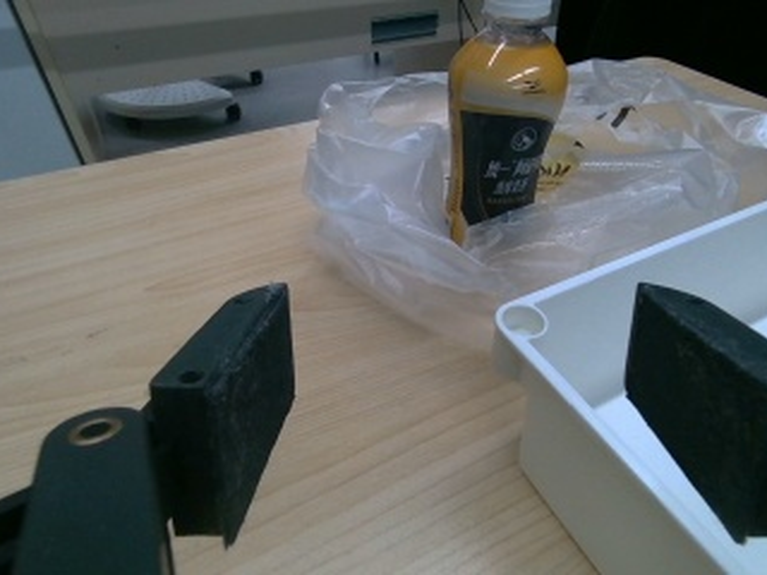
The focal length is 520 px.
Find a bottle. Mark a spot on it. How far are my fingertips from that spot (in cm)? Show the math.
Where the fingertips would meet: at (450, 322), depth: about 11.4 cm
Bottle: at (509, 70), depth: about 23.6 cm
Forward = object depth - fingertip depth = 23.6 - 11.4 = 12.2 cm
Right of the fingertips: about 3.7 cm
Down from the fingertips: about -10.6 cm
Straight-line distance = sqrt(forward^2 + right^2 + down^2) = sqrt(12.2^2 + 3.7^2 + (-10.6)^2) = 16.6 cm
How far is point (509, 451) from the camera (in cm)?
23.9
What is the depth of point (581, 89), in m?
0.364
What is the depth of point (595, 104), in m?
0.364
